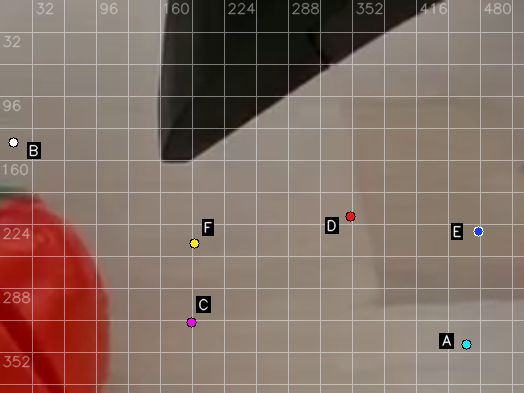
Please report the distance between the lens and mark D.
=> 17.1 cm
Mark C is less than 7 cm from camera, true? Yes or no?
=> no
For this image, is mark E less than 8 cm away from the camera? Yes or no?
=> no
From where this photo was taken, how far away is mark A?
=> 16.4 cm
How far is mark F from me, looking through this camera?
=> 16.2 cm
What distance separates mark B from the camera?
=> 16.4 cm
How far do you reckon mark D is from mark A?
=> 3.4 cm
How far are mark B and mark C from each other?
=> 5.4 cm
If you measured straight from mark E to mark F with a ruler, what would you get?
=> 5.8 cm
